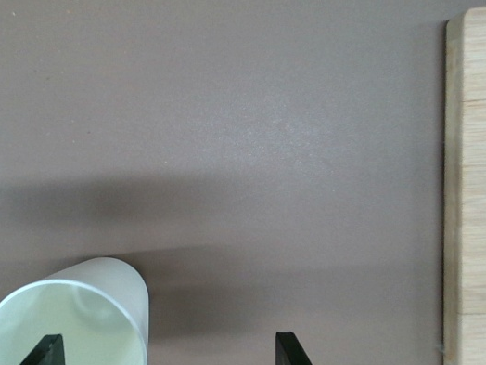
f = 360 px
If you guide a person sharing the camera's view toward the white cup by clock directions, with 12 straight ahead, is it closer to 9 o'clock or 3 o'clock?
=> 9 o'clock.
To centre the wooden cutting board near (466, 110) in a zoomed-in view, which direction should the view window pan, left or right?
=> Right.
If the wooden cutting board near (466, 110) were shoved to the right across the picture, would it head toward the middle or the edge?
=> The edge.
